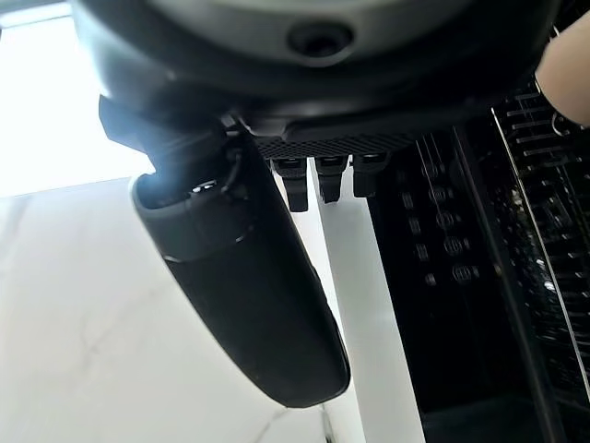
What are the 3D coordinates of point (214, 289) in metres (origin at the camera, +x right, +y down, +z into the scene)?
(-0.019, 0.014, 0.067)

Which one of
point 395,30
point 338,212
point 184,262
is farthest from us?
point 338,212

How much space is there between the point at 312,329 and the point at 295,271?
1.9 centimetres

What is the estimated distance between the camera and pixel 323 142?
0.253 ft

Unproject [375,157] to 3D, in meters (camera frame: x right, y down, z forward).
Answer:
(0.039, -0.035, 0.133)

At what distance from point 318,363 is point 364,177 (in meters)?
0.10

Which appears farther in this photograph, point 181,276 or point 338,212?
point 338,212

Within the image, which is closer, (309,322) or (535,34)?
(535,34)

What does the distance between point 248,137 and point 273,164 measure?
0.257 feet

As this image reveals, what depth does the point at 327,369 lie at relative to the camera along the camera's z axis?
88 millimetres

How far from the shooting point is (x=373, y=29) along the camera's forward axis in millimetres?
41

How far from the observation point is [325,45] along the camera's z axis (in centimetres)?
4.3

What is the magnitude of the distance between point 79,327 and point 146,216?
0.79m

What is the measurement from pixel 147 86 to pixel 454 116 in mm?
55

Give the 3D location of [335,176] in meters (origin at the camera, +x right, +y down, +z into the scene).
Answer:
(0.024, -0.031, 0.160)

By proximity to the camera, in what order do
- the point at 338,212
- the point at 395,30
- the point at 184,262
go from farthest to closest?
the point at 338,212, the point at 184,262, the point at 395,30

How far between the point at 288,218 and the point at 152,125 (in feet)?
0.12

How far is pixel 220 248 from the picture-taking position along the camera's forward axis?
0.06 meters

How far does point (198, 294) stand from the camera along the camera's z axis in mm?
68

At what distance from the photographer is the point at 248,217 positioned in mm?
60

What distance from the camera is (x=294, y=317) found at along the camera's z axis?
0.242 feet

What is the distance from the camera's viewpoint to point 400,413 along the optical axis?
0.18m
